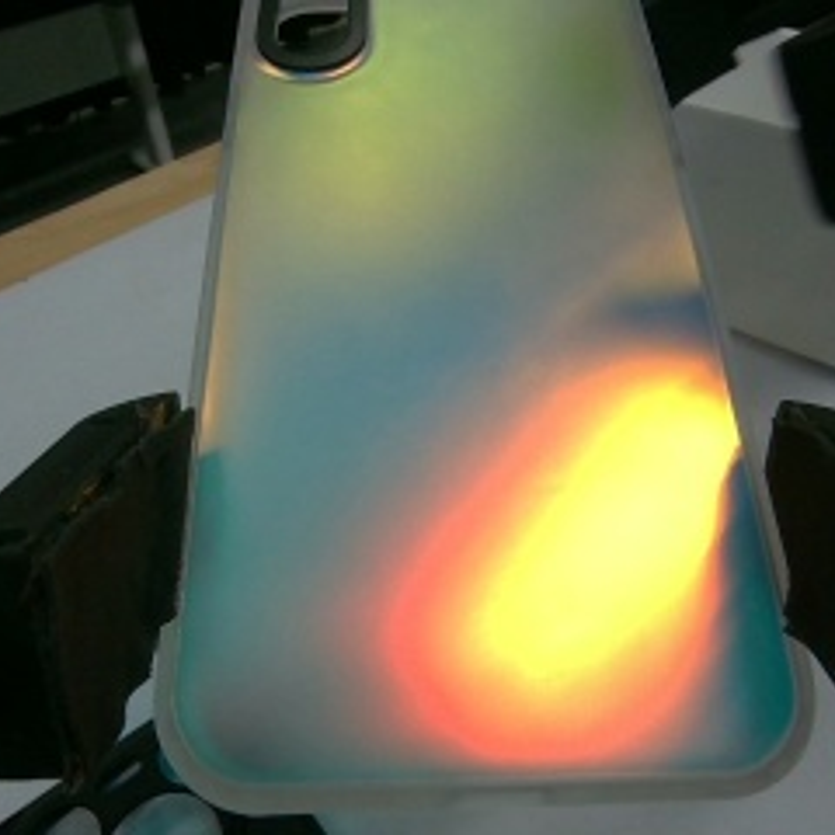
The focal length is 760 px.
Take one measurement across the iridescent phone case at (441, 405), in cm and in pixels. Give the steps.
True span ~ 6.3 cm
Opposite edges: (200, 405), (728, 405)
Apparent span = 728 - 200 = 528 px
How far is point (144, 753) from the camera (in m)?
0.188
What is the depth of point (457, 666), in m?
0.080
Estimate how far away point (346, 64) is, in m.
0.114
